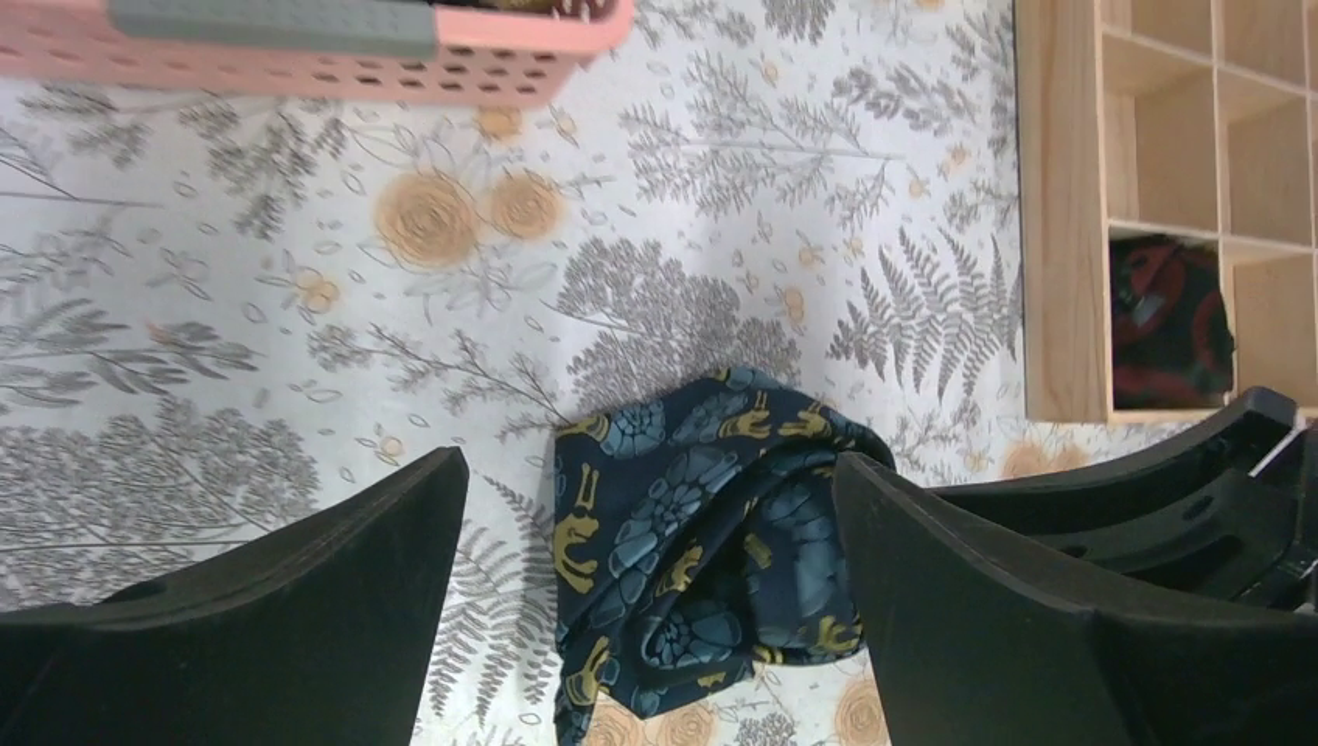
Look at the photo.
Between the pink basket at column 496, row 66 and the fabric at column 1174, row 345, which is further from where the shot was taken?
The farther one is the fabric.
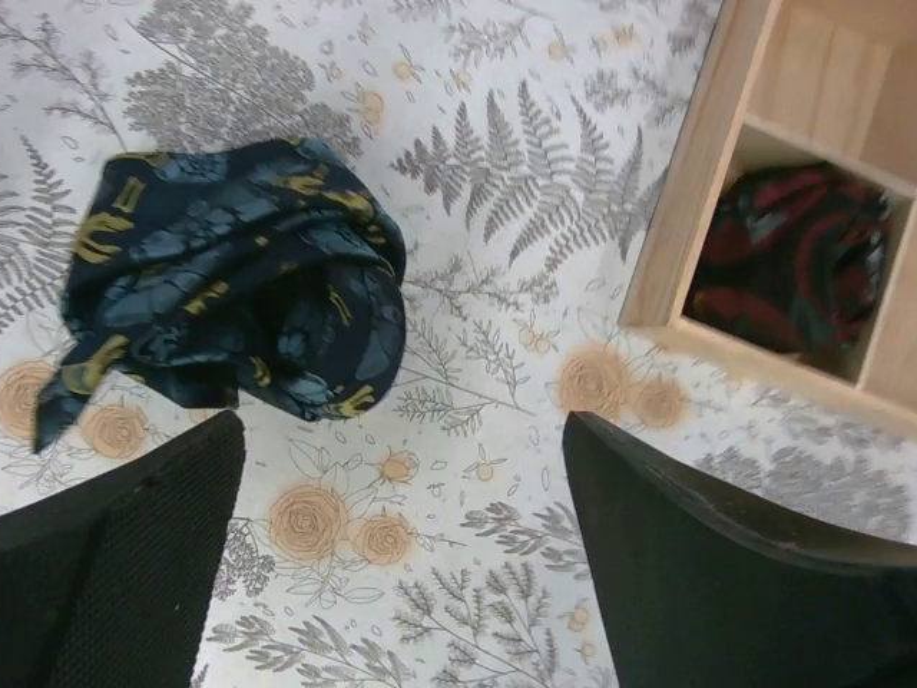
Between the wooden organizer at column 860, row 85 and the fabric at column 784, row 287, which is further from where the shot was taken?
The farther one is the wooden organizer.
